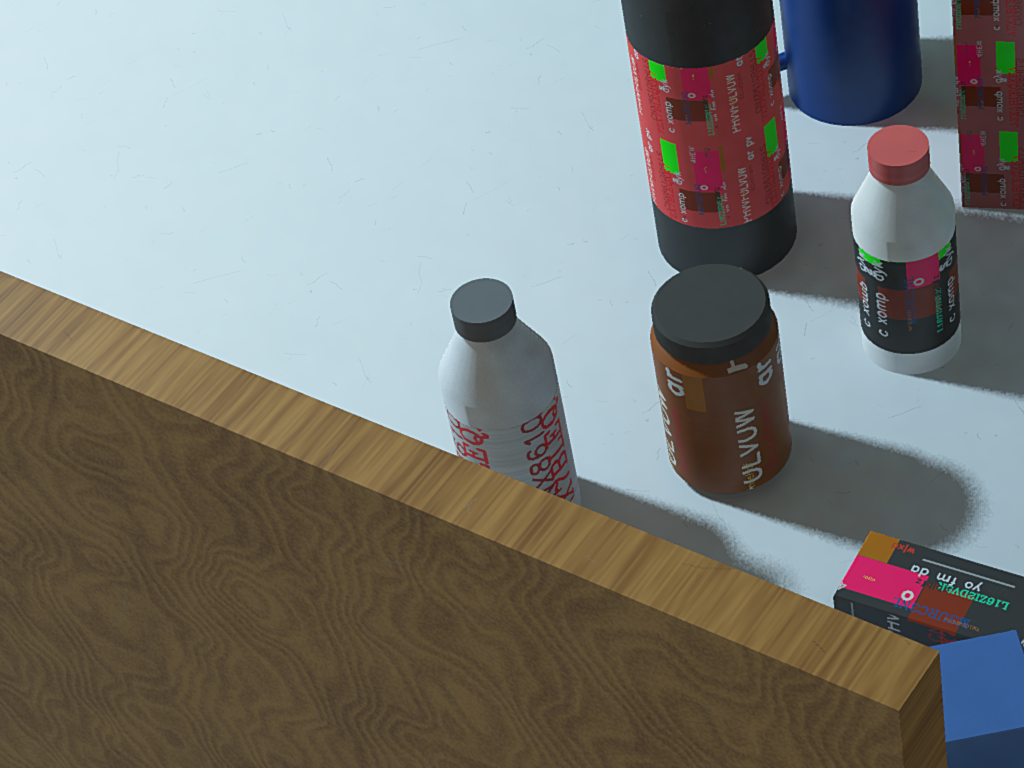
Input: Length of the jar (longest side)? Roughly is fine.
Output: 0.1m.
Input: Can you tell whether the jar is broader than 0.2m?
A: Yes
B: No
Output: B
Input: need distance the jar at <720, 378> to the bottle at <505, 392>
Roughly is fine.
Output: 0.1m.
